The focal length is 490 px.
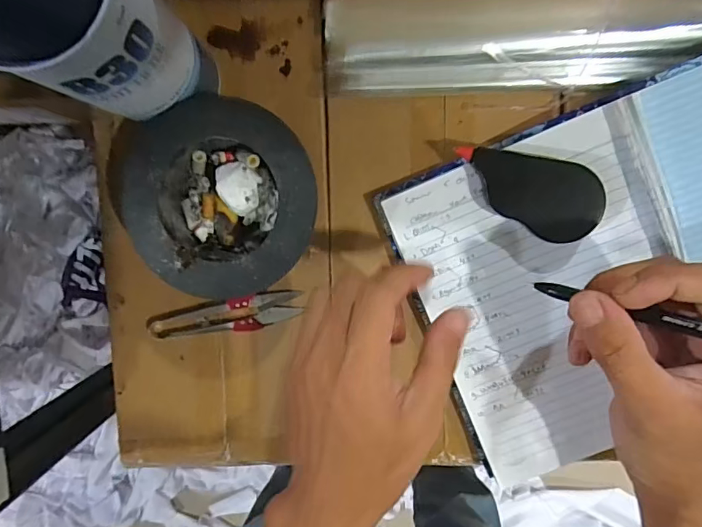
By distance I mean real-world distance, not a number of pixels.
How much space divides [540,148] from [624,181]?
0.172 ft

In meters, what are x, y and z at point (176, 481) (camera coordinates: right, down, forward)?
(-0.397, 0.495, 1.128)

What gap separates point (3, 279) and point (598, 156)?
1.167 meters

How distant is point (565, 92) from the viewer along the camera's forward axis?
0.303 meters

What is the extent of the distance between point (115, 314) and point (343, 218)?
6.64 inches

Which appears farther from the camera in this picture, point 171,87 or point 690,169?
point 690,169

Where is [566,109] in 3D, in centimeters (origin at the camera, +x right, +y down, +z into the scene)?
(13.7, -9.7, 30.9)

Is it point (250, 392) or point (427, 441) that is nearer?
point (427, 441)

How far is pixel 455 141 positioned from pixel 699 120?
5.39 inches

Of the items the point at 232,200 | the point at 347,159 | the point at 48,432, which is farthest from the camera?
the point at 48,432

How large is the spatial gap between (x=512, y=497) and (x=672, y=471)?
1.008 metres

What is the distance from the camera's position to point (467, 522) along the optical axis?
662mm

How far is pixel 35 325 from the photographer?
41.69 inches

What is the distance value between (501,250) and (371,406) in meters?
0.131

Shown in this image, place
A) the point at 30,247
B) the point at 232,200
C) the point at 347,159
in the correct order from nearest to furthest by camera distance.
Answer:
the point at 232,200, the point at 347,159, the point at 30,247

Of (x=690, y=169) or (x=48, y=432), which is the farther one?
(x=48, y=432)

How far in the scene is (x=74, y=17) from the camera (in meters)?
0.160

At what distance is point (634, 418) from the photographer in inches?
9.17

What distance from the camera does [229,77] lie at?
31.6 cm

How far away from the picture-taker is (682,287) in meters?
0.220

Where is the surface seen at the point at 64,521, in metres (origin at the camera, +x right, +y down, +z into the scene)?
(-0.662, 0.595, 1.150)

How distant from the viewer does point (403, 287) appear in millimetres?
255

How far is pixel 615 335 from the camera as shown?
0.743ft
